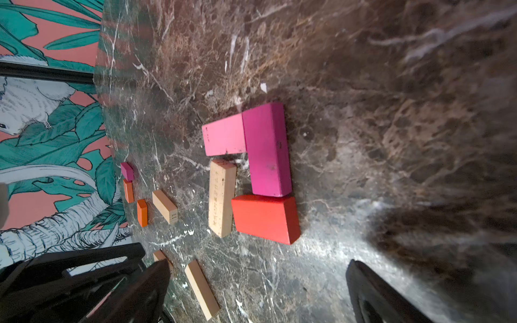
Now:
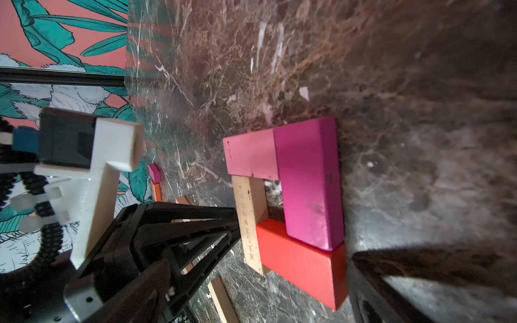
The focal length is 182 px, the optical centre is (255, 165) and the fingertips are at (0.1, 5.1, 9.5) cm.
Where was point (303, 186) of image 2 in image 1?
[262, 153]
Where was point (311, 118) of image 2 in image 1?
[267, 103]
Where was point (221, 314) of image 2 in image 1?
[199, 296]
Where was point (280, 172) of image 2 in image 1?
[247, 145]
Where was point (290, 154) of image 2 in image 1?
[253, 130]
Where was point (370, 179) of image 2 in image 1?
[305, 144]
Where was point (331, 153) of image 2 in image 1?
[280, 126]
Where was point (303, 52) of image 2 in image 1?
[262, 58]
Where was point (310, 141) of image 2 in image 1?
[266, 118]
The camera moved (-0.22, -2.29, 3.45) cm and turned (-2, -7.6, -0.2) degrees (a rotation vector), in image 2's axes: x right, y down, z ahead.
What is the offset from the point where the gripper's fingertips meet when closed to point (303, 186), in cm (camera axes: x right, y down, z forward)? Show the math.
Same point in image 1: (262, 153)
Lens distortion: small
Corrected for the turn = (262, 153) rotated by (2, 7.6, 0.2) degrees = (287, 146)
Disparity in y = 146 - 186 = -40 px
Pixels from centre = 146 - 165 = -19 px
Depth = (focal length * move down - pixels from centre * move ahead) / disparity = (182 * (-2.29) - (-19) * 3.45) / (-40) = (-416.78 - (-65.55)) / (-40) = -351.23 / (-40) = 8.8 cm
Right of the camera = (x - centre x) * depth / focal length = (303 - 255) * 8.8 / 182 = 2.3 cm
Down from the camera = (y - centre y) * depth / focal length = (186 - 165) * 8.8 / 182 = 1.0 cm
Offset = (right, down, depth) - fingertips = (2.3, 1.0, 8.8) - (0.1, 5.1, 9.5) = (2.2, -4.1, -0.7) cm
Would closing now pinch that exact spot? no
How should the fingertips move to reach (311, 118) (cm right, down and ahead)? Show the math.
Same point in image 1: (267, 103)
Lens distortion: small, but non-square pixels can throw off triangulation
Depth by eye: about 9.9 cm
Right of the camera: about 3.0 cm
Down from the camera: about -2.4 cm
Offset = (right, down, depth) - fingertips = (3.0, -2.4, 9.9) - (0.1, 5.1, 9.5) = (2.9, -7.5, 0.4) cm
Would closing now pinch that exact spot? no
